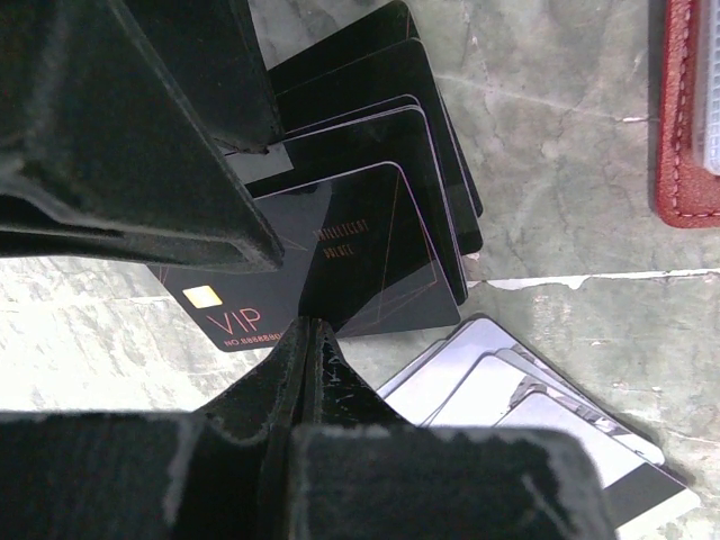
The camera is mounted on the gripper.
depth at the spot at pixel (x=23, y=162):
4 centimeters
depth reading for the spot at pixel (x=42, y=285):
18 centimeters
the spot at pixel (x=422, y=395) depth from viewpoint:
15 centimeters
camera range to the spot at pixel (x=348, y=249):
13 centimeters
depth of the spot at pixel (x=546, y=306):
13 centimeters
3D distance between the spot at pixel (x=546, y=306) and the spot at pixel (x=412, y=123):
6 centimeters
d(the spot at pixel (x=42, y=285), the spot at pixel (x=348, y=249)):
13 centimeters
